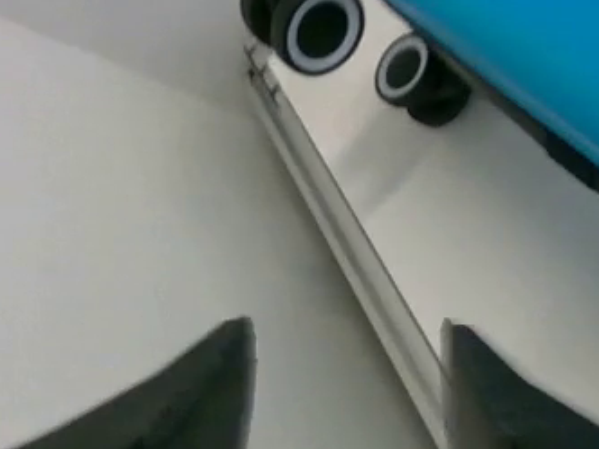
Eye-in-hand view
estimated depth of the spot at pixel (598, 296) - 42 centimetres
foreground pick, the spot at pixel (98, 356) vs the spot at pixel (349, 150) - The spot at pixel (98, 356)
farther item, the spot at pixel (417, 202) vs the spot at pixel (235, 235) - The spot at pixel (235, 235)
distance from camera to the spot at pixel (462, 240) - 49 centimetres
spatial distance the spot at pixel (349, 150) to the spot at pixel (273, 338) - 16 centimetres
depth of the spot at pixel (273, 338) - 57 centimetres
measured distance the spot at pixel (462, 240) to the spot at pixel (417, 202) - 5 centimetres
